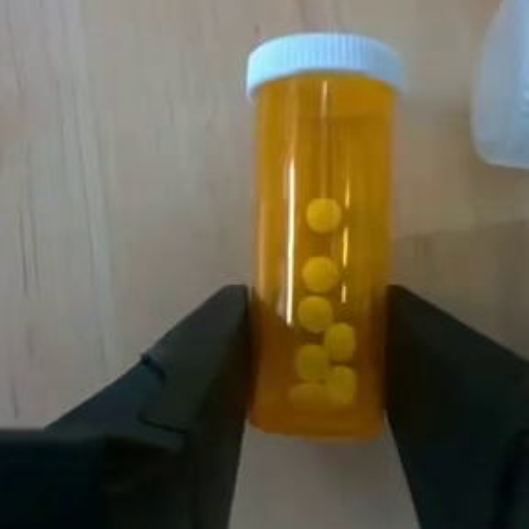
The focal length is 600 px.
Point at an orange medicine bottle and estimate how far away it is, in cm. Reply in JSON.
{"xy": [324, 76], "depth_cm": 9.5}
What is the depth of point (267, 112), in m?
0.098
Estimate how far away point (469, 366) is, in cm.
7.3
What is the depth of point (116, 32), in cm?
11.8
